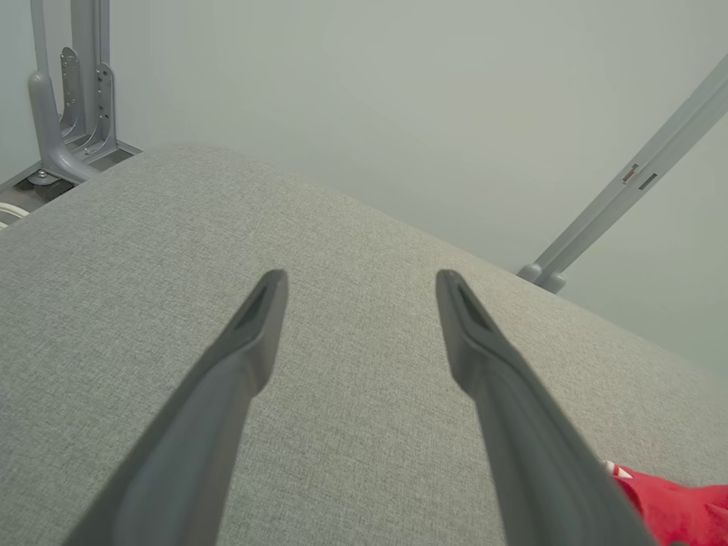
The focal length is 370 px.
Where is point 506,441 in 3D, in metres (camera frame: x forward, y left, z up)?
(0.068, -0.025, -0.030)

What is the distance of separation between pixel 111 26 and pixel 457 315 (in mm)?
882

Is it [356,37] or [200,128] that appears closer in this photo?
[356,37]

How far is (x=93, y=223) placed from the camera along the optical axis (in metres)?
0.294

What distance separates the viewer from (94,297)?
246mm

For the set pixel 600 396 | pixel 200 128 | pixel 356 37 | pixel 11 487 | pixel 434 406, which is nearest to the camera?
pixel 11 487

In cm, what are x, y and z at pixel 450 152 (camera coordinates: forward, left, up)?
(68.7, -16.1, 22.5)

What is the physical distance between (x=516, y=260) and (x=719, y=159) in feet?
1.237

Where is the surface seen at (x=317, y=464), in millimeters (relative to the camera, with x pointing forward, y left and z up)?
(225, 28, -116)

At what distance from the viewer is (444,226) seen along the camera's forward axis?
788mm

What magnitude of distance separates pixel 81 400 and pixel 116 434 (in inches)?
1.16

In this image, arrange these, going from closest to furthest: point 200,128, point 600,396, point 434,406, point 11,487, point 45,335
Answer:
1. point 11,487
2. point 45,335
3. point 434,406
4. point 600,396
5. point 200,128

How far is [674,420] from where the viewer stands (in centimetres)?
38.7

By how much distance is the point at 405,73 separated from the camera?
2.032 feet

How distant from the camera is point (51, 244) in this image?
26.7 centimetres

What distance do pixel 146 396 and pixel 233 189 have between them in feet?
0.765

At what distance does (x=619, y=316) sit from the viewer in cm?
86.1

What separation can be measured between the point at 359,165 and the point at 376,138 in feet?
0.213

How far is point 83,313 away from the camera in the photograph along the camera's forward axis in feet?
0.770

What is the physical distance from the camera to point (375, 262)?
37.6cm

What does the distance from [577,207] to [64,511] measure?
2.676ft

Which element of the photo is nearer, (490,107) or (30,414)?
(30,414)
